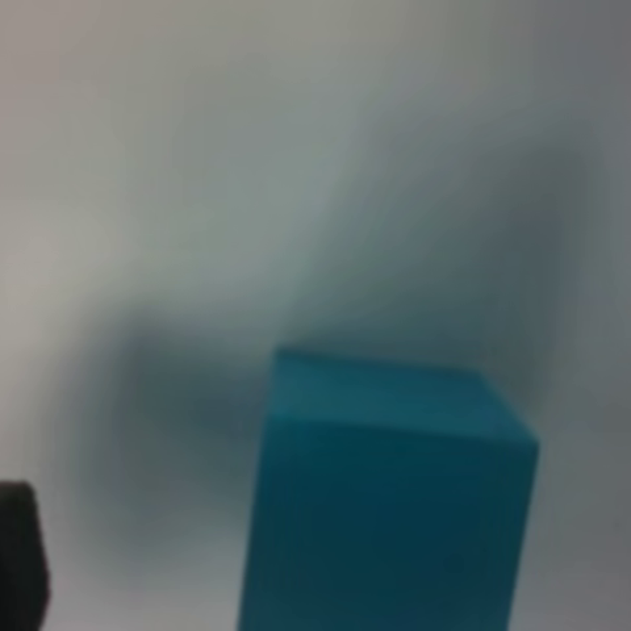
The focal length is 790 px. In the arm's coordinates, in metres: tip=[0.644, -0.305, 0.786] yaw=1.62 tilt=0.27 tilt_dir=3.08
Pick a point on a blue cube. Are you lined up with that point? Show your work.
Blue cube: pixel (384, 498)
Where the gripper would land: (339, 523)
Gap right in the picture ~ 0.005 m
Gap up in the picture ~ 0.008 m
Picture right, in the arm's axes = (cos(yaw), sin(yaw)) = (cos(1.62), sin(1.62)) = (-0.049, 0.999)
Picture up, in the arm's axes = (-sin(yaw), cos(yaw)) = (-0.999, -0.049)
Move = gap right * picture right + gap up * picture up = 0.005 * (-0.049, 0.999) + 0.008 * (-0.999, -0.049) = (-0.008, 0.005) m
Goal = tip + move = (0.644, -0.305) + (-0.008, 0.005) = (0.636, -0.300) m
Length of the move = sqrt((-0.008)**2 + 0.005**2) = 0.009 m
Lined up (within 0.02 m)? 0.009 < 0.02, so yes
